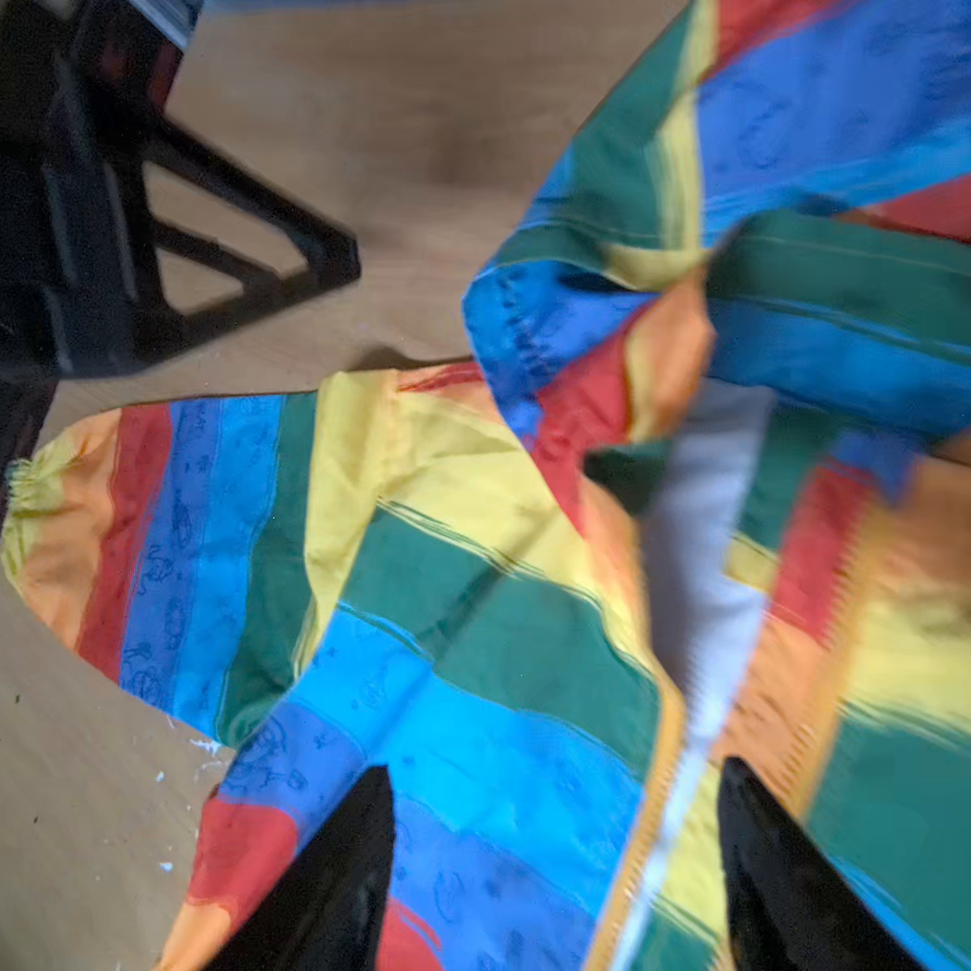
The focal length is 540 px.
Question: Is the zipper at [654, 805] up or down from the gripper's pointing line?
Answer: down

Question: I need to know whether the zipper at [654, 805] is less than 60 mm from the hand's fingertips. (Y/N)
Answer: N

